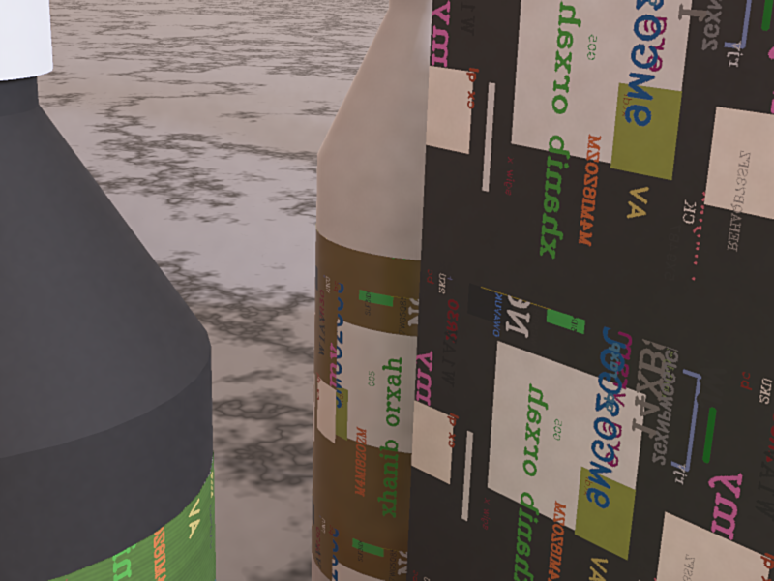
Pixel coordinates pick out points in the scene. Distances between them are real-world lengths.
If I drew a straight line from pixel x=404, y=389 to pixel x=124, y=351, how long would it be?
Answer:
12.4 centimeters
I'd like the distance from the camera to pixel x=157, y=281.
Answer:
14.3 centimeters
Report the depth value at pixel x=515, y=37.
Answer:
18.6 centimeters
Give me the range from the camera to pixel x=352, y=179.
Answer:
23.9 centimeters
What's the distance from my viewpoint to pixel x=404, y=389?
Answer:
24.7 centimeters
Calculate the distance from pixel x=460, y=110 to pixel x=211, y=534.
Answer:
9.0 centimeters
